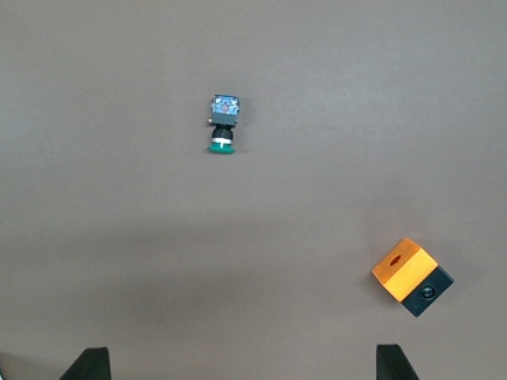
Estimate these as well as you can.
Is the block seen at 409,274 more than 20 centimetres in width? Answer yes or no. No.
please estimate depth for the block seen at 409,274 Somewhere near 59.3 centimetres.
